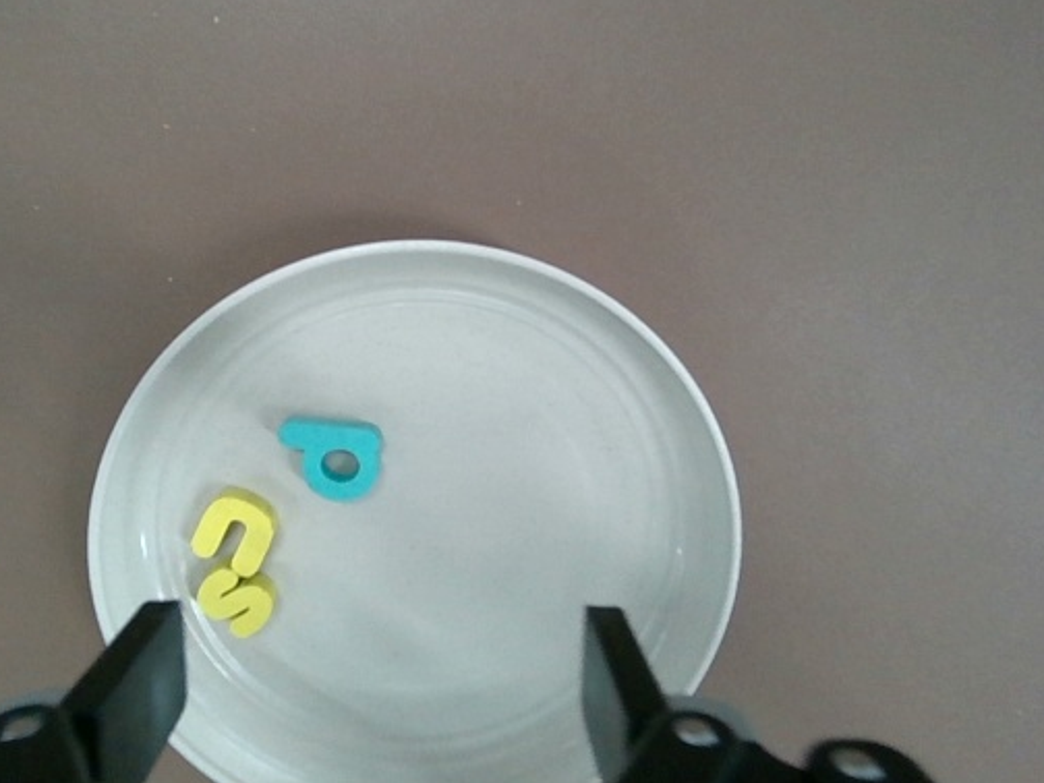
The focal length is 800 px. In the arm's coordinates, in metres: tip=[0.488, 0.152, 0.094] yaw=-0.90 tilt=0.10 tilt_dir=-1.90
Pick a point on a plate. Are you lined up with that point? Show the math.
Plate: at (402, 701)
Spot straight below the gripper: (389, 469)
Gap right in the image ≈ 0.002 m
Gap up in the image ≈ -0.084 m
Image right, in the arm's axes = (cos(yaw), sin(yaw)) = (cos(-0.90), sin(-0.90)) = (0.622, -0.783)
Image up, in the arm's axes = (-sin(yaw), cos(yaw)) = (0.783, 0.622)
Move = gap right × image right + gap up × image up = 0.002 × (0.622, -0.783) + (-0.084) × (0.783, 0.622) = (-0.065, -0.054) m
Goal = tip + move = (0.488, 0.152) + (-0.065, -0.054) = (0.423, 0.098) m
Length of the move = √((-0.065)² + (-0.054)²) = 0.085 m
Lined up (within 0.02 m)? 0.085 ≥ 0.02, so no
